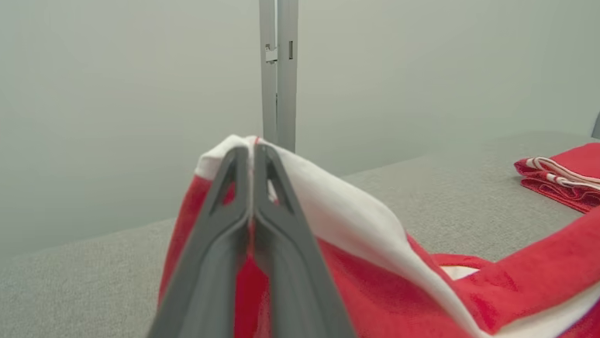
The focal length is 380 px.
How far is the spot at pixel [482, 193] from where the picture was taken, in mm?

507 mm or so.

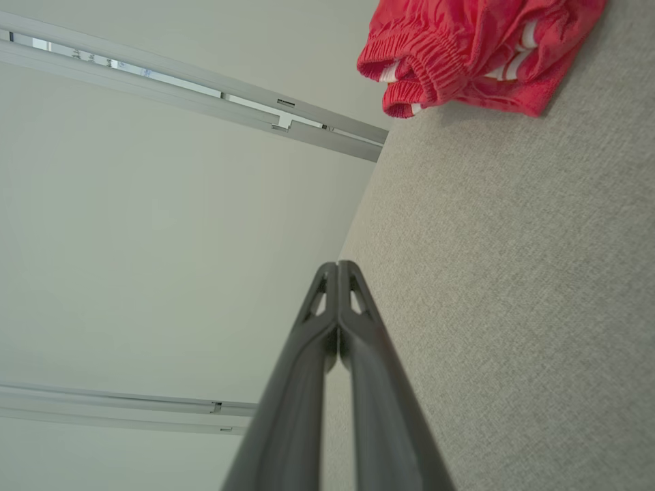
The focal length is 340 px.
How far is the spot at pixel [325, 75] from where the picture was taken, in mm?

651 mm or so.

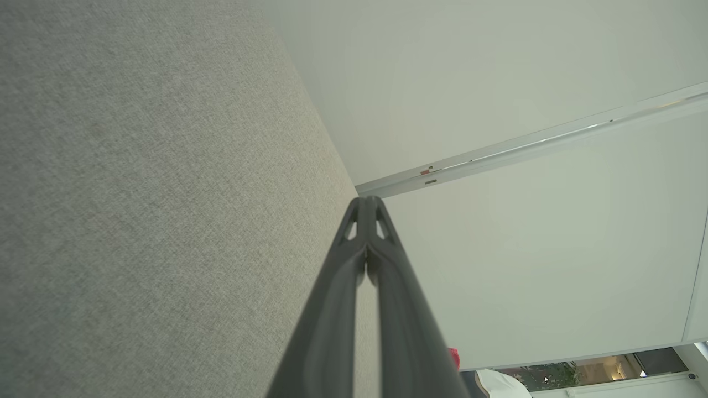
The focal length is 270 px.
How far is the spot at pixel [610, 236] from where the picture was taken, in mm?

769 mm or so.

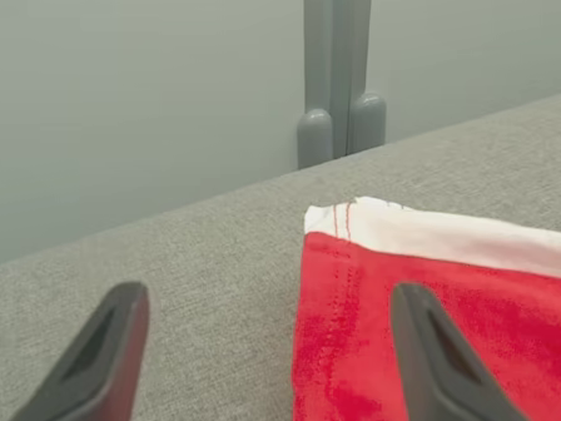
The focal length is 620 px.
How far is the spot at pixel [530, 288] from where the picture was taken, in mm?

199 mm or so.

